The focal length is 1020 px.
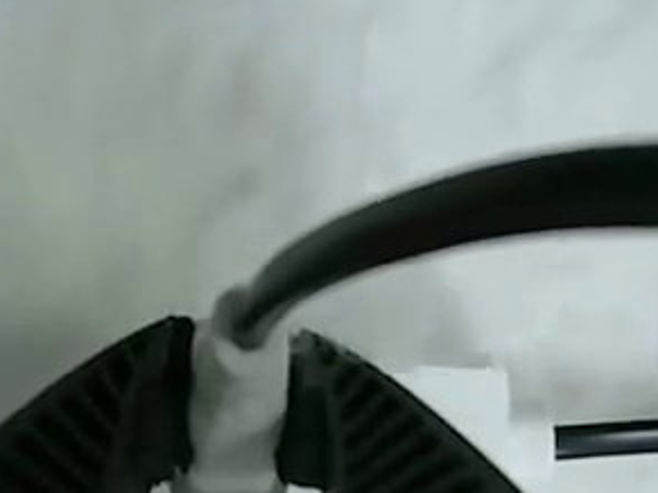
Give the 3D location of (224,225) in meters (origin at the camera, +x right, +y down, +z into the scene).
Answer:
(-0.018, -0.004, 0.173)

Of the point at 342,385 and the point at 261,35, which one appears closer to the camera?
the point at 342,385

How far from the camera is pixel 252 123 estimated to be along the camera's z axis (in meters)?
0.175

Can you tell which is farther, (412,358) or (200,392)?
(412,358)

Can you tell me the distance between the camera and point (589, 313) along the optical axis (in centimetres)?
17.3

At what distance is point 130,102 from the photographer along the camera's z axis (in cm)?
17.5

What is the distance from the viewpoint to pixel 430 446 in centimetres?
11.2

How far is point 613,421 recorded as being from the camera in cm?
17.2

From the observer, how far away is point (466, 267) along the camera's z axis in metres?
0.173

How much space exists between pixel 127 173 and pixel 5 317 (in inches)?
1.25

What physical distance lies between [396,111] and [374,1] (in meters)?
0.020

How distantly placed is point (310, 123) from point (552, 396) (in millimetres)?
60

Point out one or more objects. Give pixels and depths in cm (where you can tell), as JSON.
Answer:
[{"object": "white plug", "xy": [234, 430], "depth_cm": 12.5}, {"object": "black cord", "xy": [634, 197]}]

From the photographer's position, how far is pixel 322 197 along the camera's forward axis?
174 mm

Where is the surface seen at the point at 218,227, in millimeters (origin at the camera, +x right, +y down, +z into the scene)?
(-19, -3, 172)

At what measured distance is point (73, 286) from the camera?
17.0 centimetres

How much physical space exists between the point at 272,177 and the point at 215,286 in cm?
2.1
